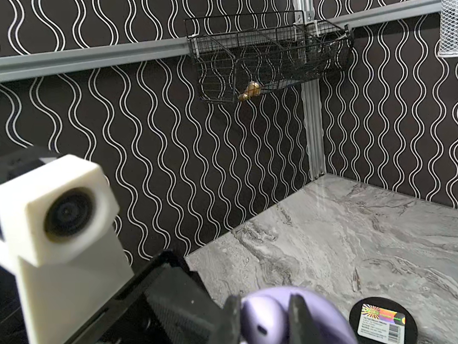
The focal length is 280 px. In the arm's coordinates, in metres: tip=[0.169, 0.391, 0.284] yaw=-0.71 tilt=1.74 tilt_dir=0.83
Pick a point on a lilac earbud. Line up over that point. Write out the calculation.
Lilac earbud: pixel (262, 325)
Where the gripper would land: (268, 313)
Error right in the picture ≈ 0.000 m
Error up in the picture ≈ -0.013 m
Picture right, in the arm's axes = (cos(yaw), sin(yaw)) = (cos(-0.71), sin(-0.71)) = (0.758, -0.652)
Picture up, in the arm's axes = (-sin(yaw), cos(yaw)) = (0.652, 0.758)
Move = error right * picture right + error up * picture up = 0.000 * (0.758, -0.652) + (-0.013) * (0.652, 0.758) = (-0.008, -0.010) m
Target = tip + move = (0.169, 0.391) + (-0.008, -0.010) = (0.161, 0.381) m
Length of the move = sqrt((-0.008)^2 + (-0.010)^2) = 0.013 m
Lined up already (within 0.02 m)? 0.013 < 0.02, so yes
